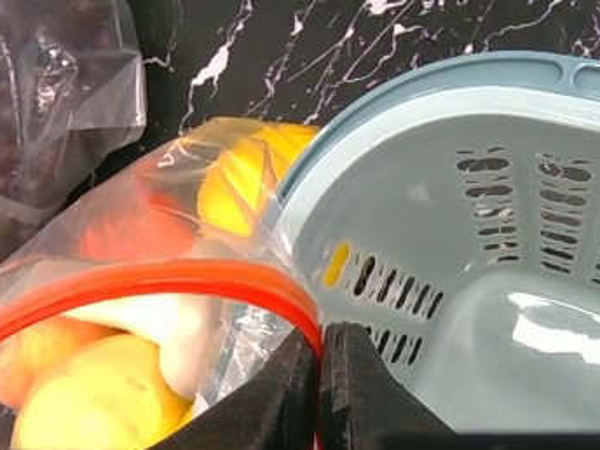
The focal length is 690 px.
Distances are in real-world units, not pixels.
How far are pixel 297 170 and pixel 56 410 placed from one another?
159mm

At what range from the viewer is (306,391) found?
113 millimetres

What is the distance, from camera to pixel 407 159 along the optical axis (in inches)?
7.02

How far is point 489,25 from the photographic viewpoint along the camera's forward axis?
1.126 ft

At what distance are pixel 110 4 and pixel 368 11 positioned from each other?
0.14 meters

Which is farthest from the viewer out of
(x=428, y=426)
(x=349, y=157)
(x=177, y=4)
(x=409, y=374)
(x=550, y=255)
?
(x=177, y=4)

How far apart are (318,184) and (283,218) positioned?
0.01m

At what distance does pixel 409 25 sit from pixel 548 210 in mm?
182

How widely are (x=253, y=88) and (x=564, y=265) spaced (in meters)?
0.20

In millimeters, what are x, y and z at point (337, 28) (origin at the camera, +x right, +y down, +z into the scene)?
(21, -105, 374)

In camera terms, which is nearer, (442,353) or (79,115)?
(442,353)

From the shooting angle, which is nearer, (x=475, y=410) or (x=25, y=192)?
(x=475, y=410)

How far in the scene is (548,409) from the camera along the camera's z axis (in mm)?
284

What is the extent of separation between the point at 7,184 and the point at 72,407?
0.455 ft

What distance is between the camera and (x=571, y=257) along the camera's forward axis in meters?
0.25

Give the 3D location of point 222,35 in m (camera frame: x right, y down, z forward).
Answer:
(-0.043, -0.107, 0.399)

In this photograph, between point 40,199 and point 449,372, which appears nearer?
point 449,372

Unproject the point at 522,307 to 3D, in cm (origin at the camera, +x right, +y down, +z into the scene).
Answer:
(9.8, 3.7, 29.5)

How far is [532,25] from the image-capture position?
1.099 ft

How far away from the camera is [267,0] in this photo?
393 millimetres

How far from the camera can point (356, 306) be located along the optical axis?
0.22m

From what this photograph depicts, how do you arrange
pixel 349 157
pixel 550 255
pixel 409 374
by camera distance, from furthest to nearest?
pixel 409 374 > pixel 550 255 > pixel 349 157

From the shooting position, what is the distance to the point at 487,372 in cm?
29.6
